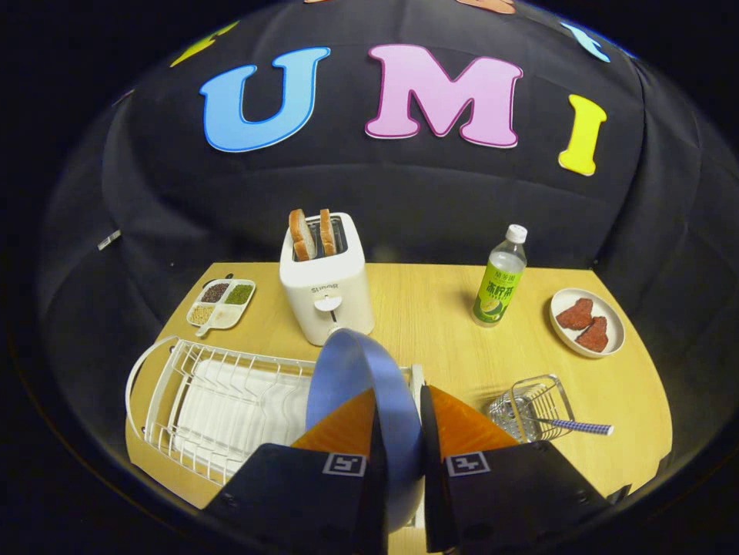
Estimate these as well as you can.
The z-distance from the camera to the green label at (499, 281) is thirty-four centimetres.
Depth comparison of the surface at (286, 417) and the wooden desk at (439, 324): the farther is the wooden desk at (439, 324).
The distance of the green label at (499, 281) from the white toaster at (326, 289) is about twenty-five centimetres.
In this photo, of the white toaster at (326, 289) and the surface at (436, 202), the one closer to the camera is the white toaster at (326, 289).
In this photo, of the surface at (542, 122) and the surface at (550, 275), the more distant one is the surface at (550, 275).
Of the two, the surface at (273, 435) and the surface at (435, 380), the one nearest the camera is the surface at (273, 435).
